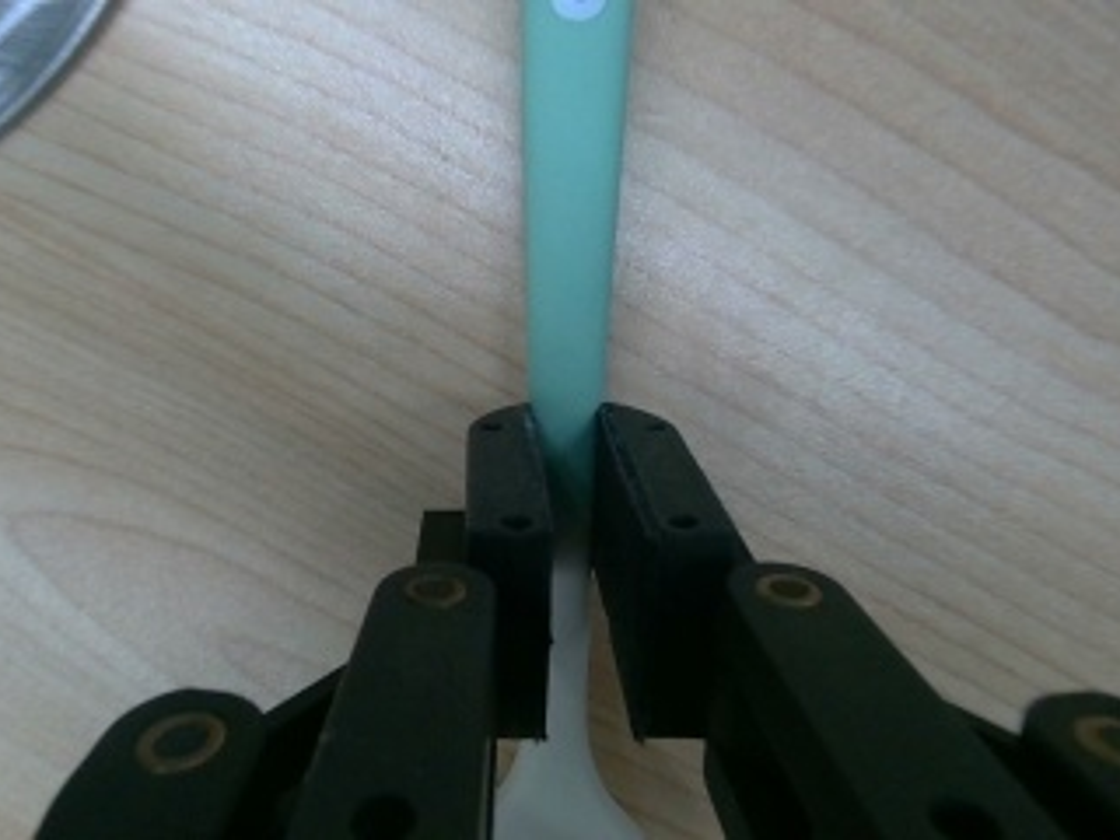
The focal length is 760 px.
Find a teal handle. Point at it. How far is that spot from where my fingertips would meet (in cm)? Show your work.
Where the fingertips would meet: at (558, 477), depth ≈ 11.2 cm
Teal handle: at (575, 50), depth ≈ 7.8 cm
Forward = object depth - fingertip depth = 7.8 - 11.2 = -3.4 cm
Right of the fingertips ≈ -0.1 cm
Down from the fingertips ≈ -4.6 cm
Straight-line distance = √(forward² + right² + down²) = √((-3.4)² + (-0.1)² + (-4.6)²) = 5.7 cm
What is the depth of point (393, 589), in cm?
7.1
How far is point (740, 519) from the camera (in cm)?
11.7
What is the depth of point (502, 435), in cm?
9.1
